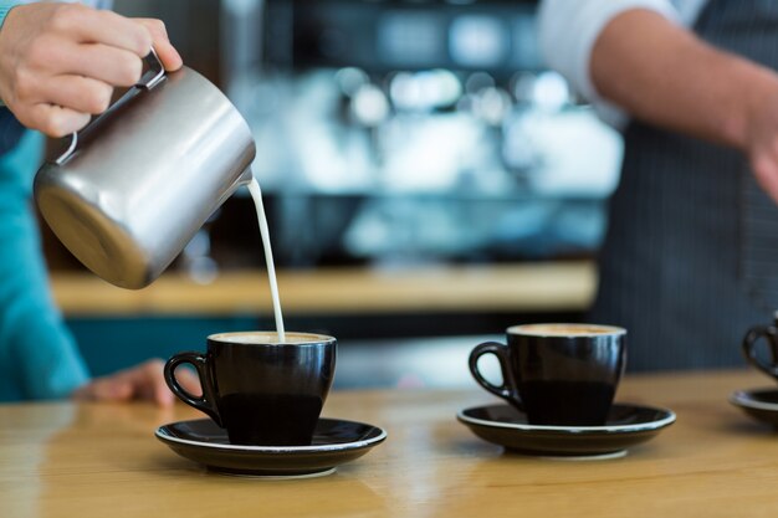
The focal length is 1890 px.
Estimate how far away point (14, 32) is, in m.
1.14
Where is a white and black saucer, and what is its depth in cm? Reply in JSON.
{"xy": [271, 458], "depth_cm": 109.9}
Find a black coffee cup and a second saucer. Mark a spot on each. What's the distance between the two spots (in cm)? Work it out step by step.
Black coffee cup: pixel (261, 384), depth: about 113.7 cm
Second saucer: pixel (567, 436), depth: about 117.2 cm
Difference across the image: about 19.1 cm
Depth difference = 117.2 - 113.7 = 3.5 cm
Total distance = sqrt(difference across the image^2 + depth difference^2) = sqrt(19.1^2 + 3.5^2) = 19.4 cm
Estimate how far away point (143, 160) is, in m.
1.11
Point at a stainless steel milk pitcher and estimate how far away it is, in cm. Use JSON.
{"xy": [147, 174], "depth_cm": 110.7}
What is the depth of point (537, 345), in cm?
121.6
